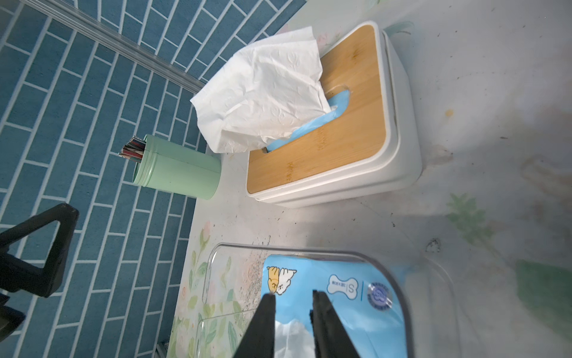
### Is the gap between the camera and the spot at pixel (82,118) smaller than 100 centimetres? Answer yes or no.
yes

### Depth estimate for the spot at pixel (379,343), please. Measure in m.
approximately 0.116 metres

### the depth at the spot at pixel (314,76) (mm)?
approximately 174 millimetres

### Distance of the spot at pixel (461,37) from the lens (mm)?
approximately 180 millimetres

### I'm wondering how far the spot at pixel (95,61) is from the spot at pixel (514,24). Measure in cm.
approximately 77.6 centimetres

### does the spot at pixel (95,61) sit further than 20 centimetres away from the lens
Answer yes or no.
yes

